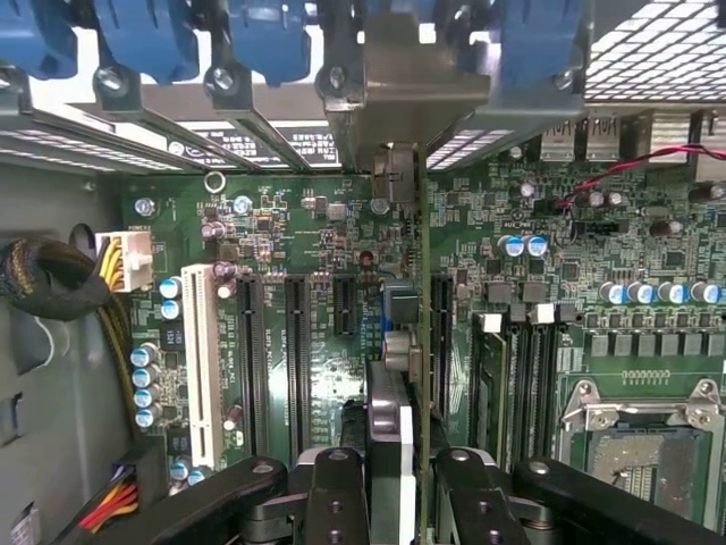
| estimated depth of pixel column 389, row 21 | 8 cm. |
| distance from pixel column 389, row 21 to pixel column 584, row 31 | 3 cm. |
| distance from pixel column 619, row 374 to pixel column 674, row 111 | 11 cm. |
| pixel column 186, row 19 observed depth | 7 cm. |
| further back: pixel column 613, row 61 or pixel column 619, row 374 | Pixel column 619, row 374. |
